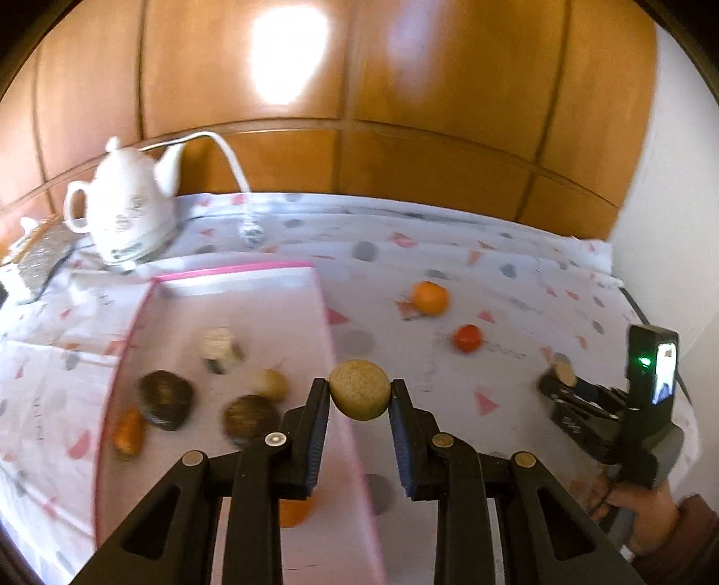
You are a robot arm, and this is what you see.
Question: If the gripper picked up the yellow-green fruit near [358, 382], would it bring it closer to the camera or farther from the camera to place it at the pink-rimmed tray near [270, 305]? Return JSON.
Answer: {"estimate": "farther"}

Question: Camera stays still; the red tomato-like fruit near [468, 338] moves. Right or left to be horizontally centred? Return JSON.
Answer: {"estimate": "left"}

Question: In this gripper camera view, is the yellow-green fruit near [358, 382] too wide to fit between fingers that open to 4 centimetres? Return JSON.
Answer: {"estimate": false}

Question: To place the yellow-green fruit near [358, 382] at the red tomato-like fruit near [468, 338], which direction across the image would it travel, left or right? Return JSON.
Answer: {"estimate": "right"}

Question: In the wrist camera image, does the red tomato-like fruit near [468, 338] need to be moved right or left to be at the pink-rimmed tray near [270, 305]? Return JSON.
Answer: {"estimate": "left"}

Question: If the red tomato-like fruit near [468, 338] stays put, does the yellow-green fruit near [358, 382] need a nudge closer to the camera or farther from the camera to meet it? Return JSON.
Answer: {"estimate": "farther"}

